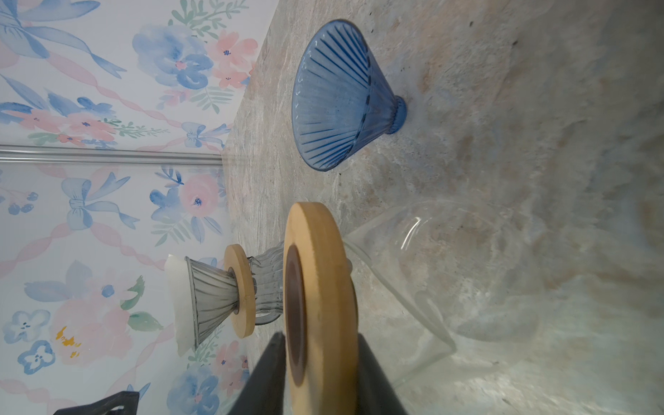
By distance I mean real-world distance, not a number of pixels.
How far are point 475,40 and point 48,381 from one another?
3.149 ft

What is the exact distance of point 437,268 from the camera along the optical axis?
201mm

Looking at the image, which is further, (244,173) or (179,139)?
(179,139)

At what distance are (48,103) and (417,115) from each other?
2.454 ft

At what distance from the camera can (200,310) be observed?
26.3 centimetres

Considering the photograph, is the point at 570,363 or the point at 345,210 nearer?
the point at 570,363

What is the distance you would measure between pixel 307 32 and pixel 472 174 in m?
0.294

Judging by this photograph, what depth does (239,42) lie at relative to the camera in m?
0.457

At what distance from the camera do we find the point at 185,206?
30.61 inches

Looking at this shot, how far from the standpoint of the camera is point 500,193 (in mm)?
163

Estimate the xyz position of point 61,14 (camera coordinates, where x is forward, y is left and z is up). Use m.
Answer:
(0.342, 0.413, 0.279)

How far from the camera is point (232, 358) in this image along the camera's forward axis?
74.4 centimetres

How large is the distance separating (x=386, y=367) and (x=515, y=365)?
12.4cm

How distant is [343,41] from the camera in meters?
0.165

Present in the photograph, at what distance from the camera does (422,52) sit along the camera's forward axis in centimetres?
19.9

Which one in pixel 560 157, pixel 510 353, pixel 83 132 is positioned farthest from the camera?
pixel 83 132

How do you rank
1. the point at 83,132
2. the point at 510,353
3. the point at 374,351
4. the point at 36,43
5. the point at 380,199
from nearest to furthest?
the point at 510,353 → the point at 380,199 → the point at 374,351 → the point at 36,43 → the point at 83,132

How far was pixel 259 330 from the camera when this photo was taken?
593 millimetres

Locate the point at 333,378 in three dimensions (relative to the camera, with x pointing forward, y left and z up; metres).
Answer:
(0.073, 0.000, -0.048)

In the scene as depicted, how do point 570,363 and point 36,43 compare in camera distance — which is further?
point 36,43

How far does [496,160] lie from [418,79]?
0.289 feet

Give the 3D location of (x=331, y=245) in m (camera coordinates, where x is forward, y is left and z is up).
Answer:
(0.084, 0.001, -0.012)

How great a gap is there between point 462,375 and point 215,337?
2.491 ft
